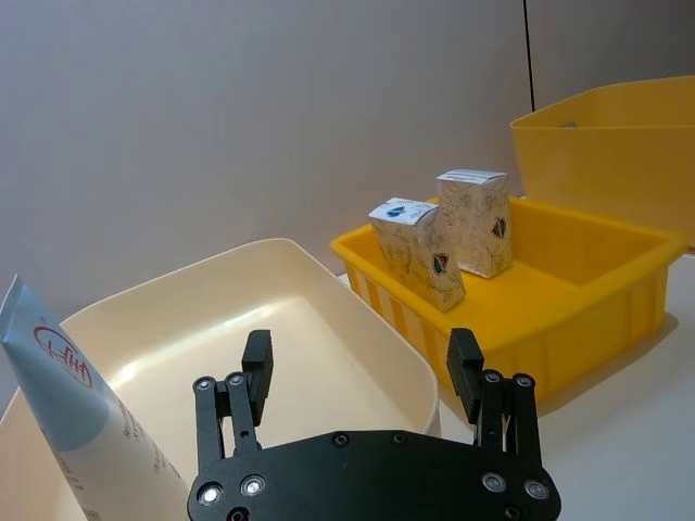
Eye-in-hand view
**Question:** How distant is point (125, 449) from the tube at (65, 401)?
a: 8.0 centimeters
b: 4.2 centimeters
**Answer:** b

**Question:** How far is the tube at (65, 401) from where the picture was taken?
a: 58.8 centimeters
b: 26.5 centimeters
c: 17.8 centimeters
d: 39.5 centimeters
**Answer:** c

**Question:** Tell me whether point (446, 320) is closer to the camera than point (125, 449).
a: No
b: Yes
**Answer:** a

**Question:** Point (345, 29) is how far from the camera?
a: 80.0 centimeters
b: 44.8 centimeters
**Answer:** b

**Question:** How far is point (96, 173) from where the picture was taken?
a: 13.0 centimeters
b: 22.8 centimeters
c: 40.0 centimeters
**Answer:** c

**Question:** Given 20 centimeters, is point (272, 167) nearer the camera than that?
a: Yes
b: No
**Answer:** b

